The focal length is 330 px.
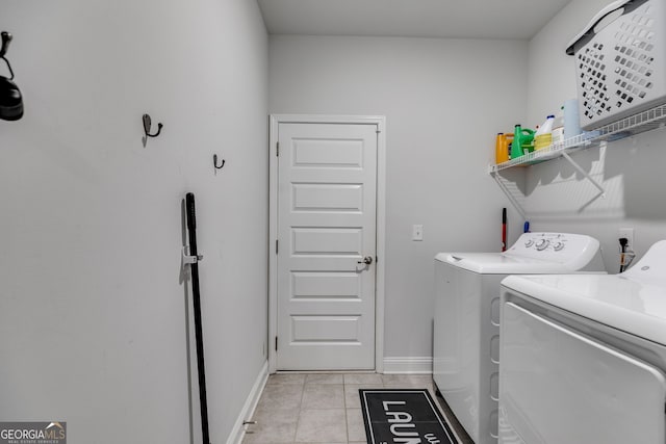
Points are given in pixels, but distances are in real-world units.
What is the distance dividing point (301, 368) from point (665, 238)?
7.79 feet

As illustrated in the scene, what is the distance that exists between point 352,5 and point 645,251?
7.24 feet

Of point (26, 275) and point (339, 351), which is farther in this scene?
point (339, 351)

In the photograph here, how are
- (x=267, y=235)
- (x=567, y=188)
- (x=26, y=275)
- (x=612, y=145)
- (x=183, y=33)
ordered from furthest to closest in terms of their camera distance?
(x=267, y=235) > (x=567, y=188) > (x=612, y=145) > (x=183, y=33) > (x=26, y=275)

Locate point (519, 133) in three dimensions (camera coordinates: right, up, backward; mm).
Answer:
(1324, 627, -2305)

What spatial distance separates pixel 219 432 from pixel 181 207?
1.07 m

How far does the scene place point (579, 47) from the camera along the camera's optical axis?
1535 millimetres

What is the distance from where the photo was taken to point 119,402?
2.64 feet

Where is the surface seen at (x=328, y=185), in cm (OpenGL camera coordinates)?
(-4, 29, -260)

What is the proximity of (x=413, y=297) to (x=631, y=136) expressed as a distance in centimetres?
166

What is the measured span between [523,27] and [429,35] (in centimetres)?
68

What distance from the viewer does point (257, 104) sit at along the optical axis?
88.9 inches

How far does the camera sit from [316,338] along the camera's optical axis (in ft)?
8.61

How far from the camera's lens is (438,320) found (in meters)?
2.23

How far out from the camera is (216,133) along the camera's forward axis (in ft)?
4.91

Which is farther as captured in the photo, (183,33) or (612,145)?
(612,145)

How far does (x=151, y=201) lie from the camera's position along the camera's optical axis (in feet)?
3.12

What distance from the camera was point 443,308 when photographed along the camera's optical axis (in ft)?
6.97

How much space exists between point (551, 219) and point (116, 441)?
2.60 metres

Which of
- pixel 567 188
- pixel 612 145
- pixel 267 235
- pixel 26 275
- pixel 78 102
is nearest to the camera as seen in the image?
pixel 26 275

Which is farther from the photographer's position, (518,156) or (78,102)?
(518,156)

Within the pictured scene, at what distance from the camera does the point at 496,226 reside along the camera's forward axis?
2.59 m

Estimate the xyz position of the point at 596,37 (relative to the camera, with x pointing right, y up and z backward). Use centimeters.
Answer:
(113, 79, -139)
